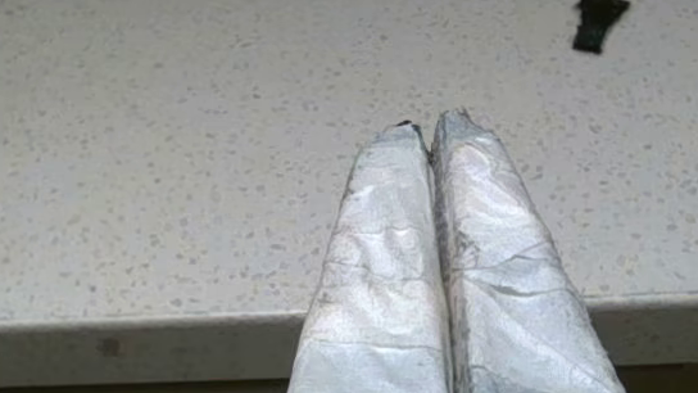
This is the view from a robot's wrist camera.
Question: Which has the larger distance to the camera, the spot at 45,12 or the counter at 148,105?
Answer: spot at 45,12

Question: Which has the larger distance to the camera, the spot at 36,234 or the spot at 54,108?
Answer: spot at 54,108

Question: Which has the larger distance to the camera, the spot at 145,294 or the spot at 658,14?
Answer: spot at 658,14

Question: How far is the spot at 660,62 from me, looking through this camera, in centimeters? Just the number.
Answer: 38.0

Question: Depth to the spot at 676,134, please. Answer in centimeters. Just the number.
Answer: 34.5

